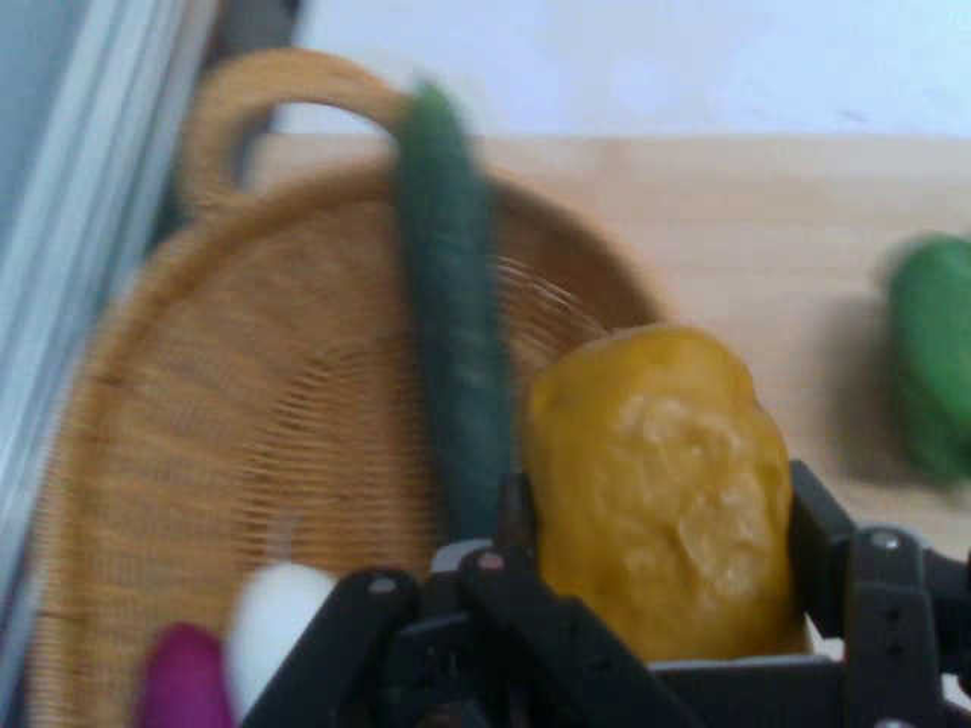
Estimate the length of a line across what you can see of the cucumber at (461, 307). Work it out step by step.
Real span: about 3.5 cm
Edges: (413, 314), (499, 303)
Apparent span = sqrt((499 - 413)^2 + (314 - 303)^2) = 87 px
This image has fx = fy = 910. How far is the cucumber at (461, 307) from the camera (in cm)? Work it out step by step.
Depth = focal length * real span / apparent span = 910 * 3.5 / 87 = 36.6 cm
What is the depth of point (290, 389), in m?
0.422
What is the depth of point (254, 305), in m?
0.426
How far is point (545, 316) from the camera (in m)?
0.404
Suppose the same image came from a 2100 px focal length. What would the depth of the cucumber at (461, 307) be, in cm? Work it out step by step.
Depth = focal length * real span / apparent span = 2100 * 3.5 / 87 = 84.5 cm
